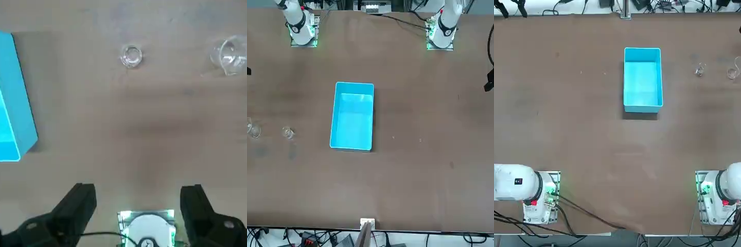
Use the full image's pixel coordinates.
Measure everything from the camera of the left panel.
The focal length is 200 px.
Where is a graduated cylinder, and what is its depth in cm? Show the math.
Position in the image: (233, 53)
Endpoints: (226, 38), (241, 72)
Size in pixels = √((241 − 226)² + (72 − 38)²) = 37 px
Physical size ≈ 9.6 cm
Distance = focal length × physical size ÷ size in pixels = 200 × 9.6 ÷ 37 = 51.9 cm
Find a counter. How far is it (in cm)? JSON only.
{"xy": [151, 129], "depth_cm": 58.4}
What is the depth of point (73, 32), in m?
0.49
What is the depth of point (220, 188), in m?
0.65
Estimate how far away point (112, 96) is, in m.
0.55
